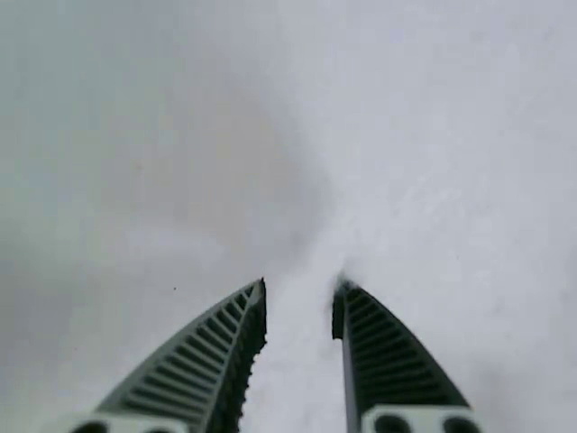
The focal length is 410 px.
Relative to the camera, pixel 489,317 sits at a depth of 0.156 meters.
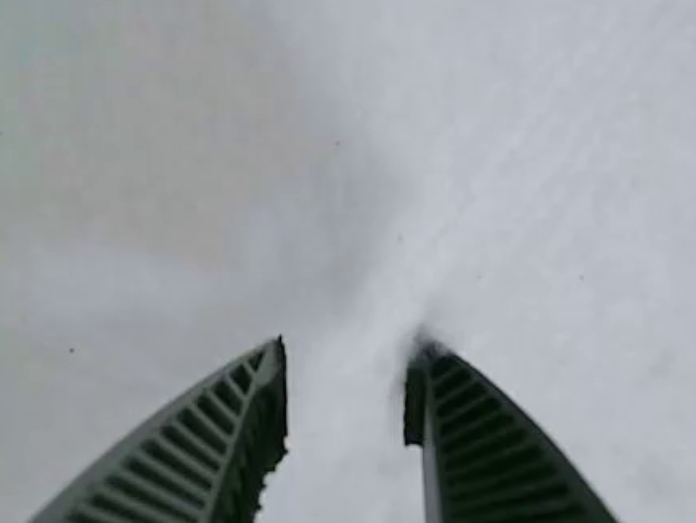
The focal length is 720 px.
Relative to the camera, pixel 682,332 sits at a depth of 0.158 meters.
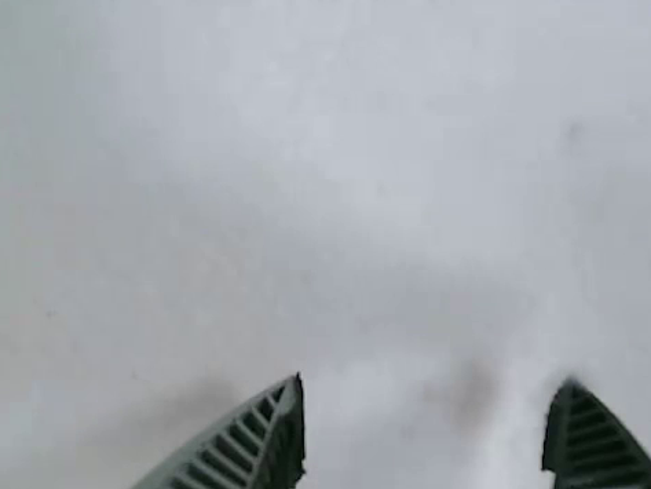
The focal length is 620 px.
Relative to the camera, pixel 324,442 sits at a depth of 0.137 meters.
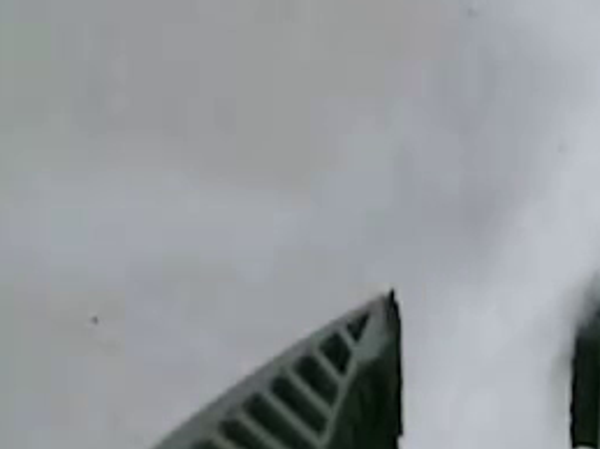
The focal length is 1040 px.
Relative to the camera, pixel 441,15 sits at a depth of 0.142 meters.
